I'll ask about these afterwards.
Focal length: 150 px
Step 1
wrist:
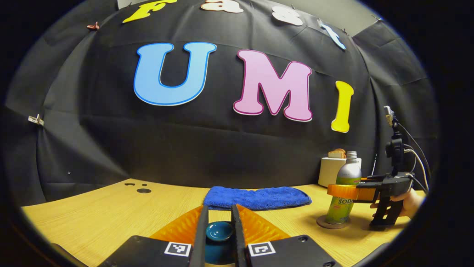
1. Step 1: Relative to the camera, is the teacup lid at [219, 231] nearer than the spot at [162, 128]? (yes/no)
Yes.
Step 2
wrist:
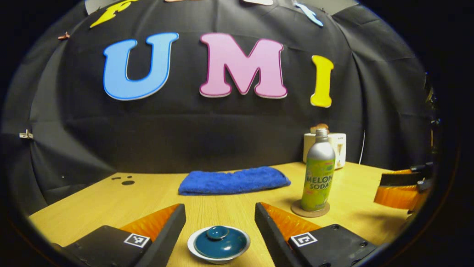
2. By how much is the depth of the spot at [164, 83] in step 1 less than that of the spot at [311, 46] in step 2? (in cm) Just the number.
14.0
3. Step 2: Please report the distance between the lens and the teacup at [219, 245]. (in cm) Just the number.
10.8
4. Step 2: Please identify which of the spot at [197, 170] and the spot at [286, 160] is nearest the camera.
spot at [197, 170]
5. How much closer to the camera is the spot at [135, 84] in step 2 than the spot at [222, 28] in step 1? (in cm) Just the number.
10.2
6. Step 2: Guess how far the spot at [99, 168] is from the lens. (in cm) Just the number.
42.9
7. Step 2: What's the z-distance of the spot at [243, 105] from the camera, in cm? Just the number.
56.0
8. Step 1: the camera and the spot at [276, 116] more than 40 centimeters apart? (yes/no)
Yes.
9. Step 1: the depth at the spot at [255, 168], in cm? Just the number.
57.6
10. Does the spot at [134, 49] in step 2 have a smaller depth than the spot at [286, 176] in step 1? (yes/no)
Yes.
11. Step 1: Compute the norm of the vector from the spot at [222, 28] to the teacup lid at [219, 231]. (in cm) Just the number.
78.4
